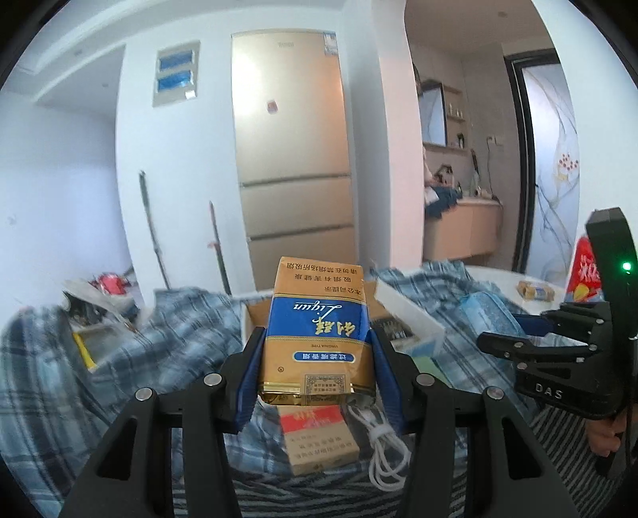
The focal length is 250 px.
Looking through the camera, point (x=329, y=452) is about 154 millimeters away.
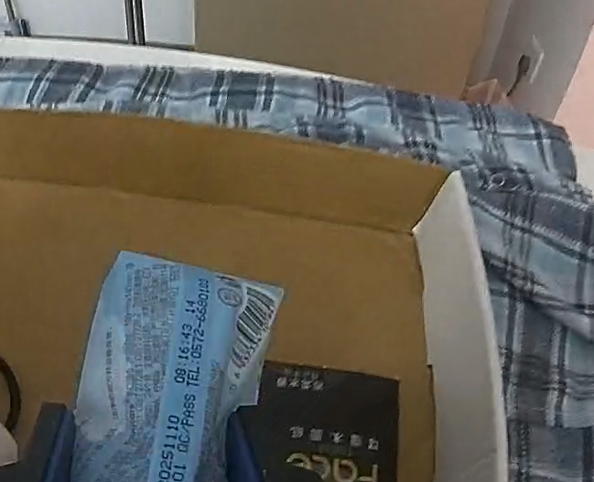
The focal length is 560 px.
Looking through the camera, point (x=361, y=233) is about 245 millimeters away.
